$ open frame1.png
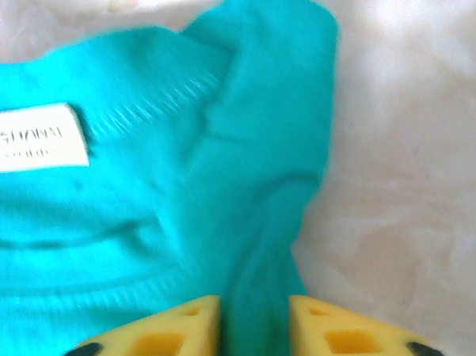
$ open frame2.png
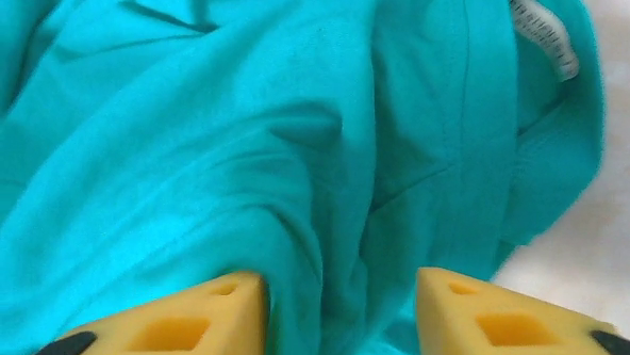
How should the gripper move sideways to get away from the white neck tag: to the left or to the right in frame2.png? left
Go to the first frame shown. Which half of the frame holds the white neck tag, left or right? left
